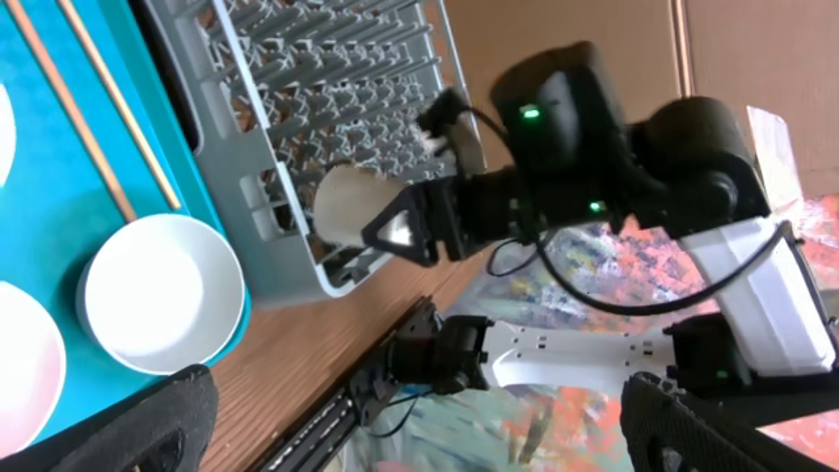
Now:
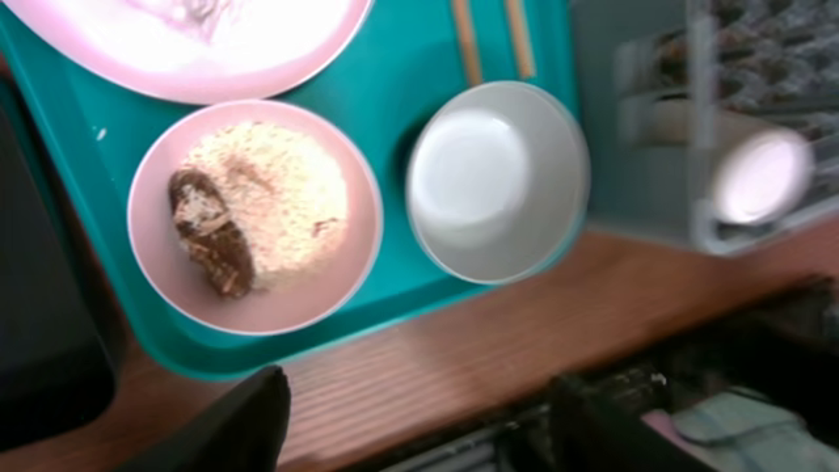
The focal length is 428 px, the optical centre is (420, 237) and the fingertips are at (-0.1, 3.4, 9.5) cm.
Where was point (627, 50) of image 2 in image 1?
[246, 181]
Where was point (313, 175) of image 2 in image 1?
out of view
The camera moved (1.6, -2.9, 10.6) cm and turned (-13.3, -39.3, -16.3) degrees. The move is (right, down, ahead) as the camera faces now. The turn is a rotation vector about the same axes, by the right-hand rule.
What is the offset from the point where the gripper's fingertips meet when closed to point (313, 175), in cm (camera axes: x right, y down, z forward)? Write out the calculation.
Match in image 1: out of view, so can't triangulate
Estimated depth ≈ 24.5 cm
Right of the camera = (x - centre x) * depth / focal length = (313 - 420) * 24.5 / 428 = -6.1 cm
Down from the camera = (y - centre y) * depth / focal length = (175 - 237) * 24.5 / 428 = -3.5 cm
Offset = (right, down, depth) - fingertips = (-6.1, -3.5, 24.5) - (-0.1, 3.4, 9.5) = (-6.0, -6.9, 15.0) cm
Is that point where the fingertips would close? no
